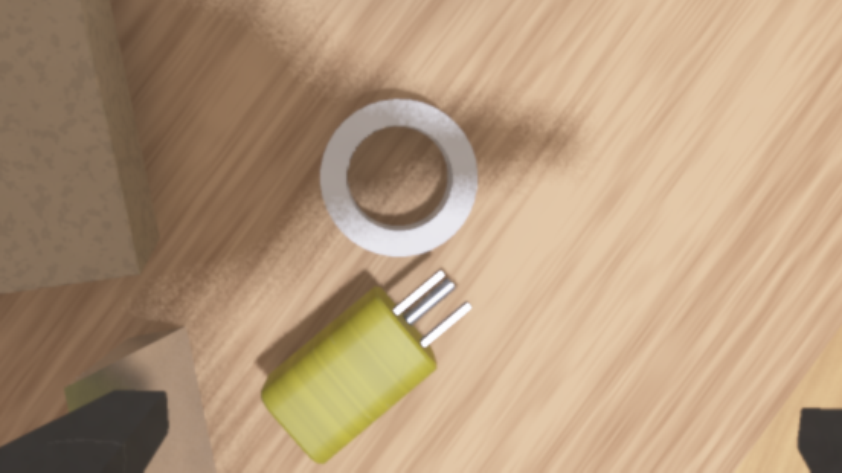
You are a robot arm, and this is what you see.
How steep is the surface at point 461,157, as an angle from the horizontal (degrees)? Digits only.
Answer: 0
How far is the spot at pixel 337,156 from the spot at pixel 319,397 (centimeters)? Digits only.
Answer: 7.0
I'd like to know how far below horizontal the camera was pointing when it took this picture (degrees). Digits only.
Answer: 84
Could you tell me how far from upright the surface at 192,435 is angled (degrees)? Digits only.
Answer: 16
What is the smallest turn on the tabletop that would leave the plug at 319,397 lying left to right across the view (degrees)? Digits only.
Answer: 40
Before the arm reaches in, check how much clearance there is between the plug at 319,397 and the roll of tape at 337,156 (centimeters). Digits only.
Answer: 0.6
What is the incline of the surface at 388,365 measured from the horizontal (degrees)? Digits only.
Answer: 0
